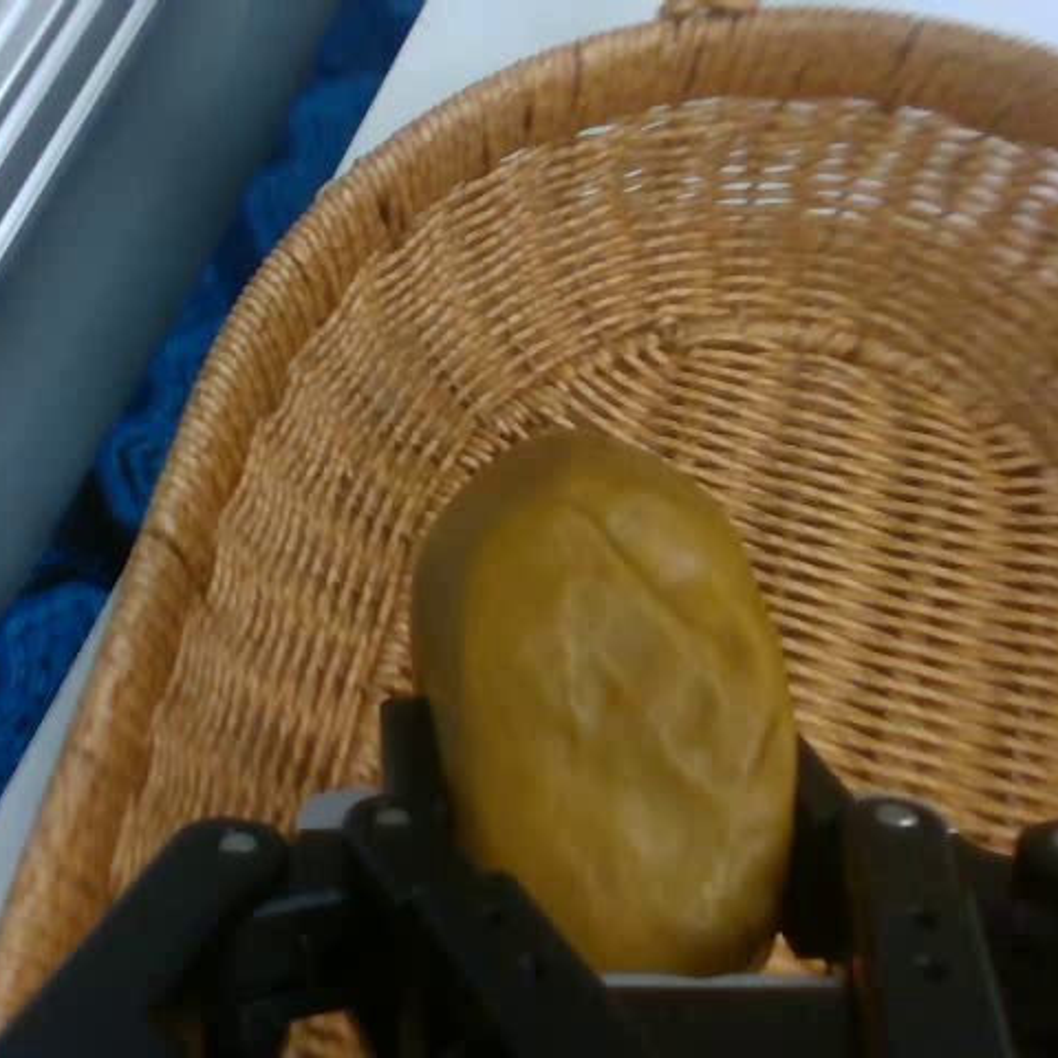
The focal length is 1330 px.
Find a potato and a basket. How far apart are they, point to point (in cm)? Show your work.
Potato: at (602, 671), depth ≈ 14.9 cm
Basket: at (759, 243), depth ≈ 32.8 cm
Difference in the image plane ≈ 11.1 cm
Depth difference = 32.8 - 14.9 = 17.9 cm
Distance = √(difference in the image plane² + depth difference²) = √(11.1² + 17.9²) = 21.1 cm
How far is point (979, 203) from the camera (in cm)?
31.1
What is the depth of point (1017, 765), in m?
0.294
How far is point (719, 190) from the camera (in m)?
0.324
